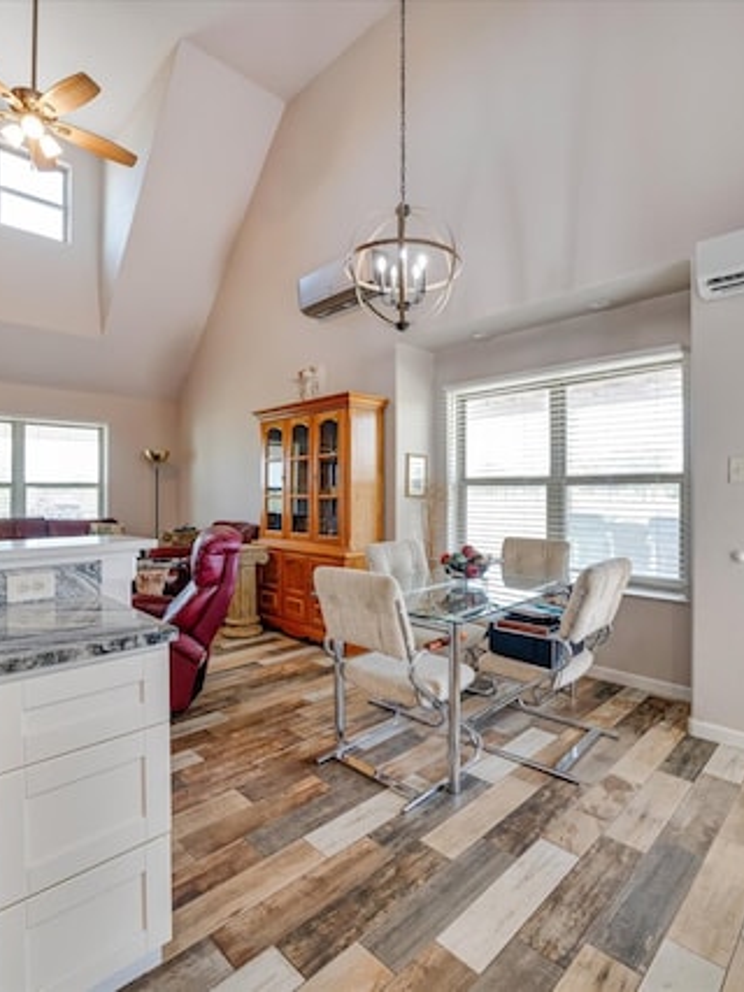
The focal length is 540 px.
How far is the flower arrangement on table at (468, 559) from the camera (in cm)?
310.7
